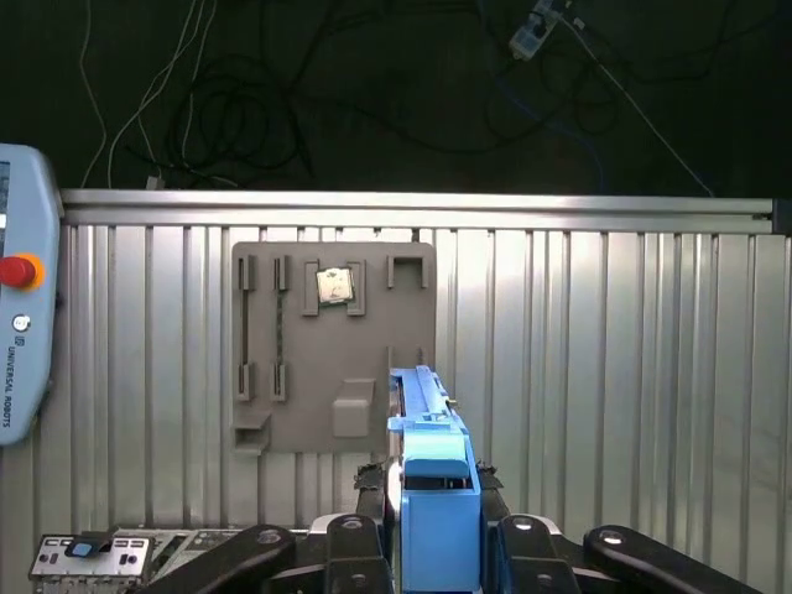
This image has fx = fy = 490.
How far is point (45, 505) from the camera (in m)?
0.512
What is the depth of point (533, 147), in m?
1.318
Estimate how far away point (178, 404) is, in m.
0.512
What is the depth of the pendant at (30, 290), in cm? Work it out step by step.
Real span ≈ 27.5 cm
Opposite edges: (30, 147), (30, 427)
Span in pixels = 427 − 147 = 280 px
Depth = focal length × real span ÷ span in pixels = 490 × 27.5 ÷ 280 = 48.1 cm
